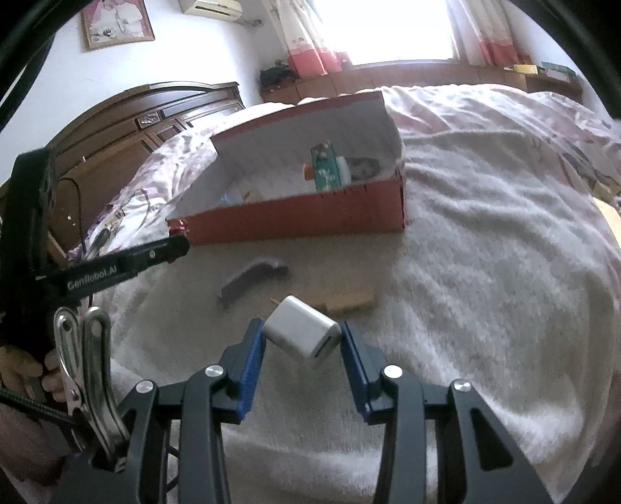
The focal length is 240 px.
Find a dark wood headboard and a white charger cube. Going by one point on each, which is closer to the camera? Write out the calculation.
Dark wood headboard: at (143, 114), depth ≈ 92.2 cm
White charger cube: at (296, 328), depth ≈ 10.5 cm
Depths: 10.5 < 92.2
Answer: white charger cube
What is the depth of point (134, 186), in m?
0.59
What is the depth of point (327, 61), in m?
1.80
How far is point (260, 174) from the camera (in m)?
0.36
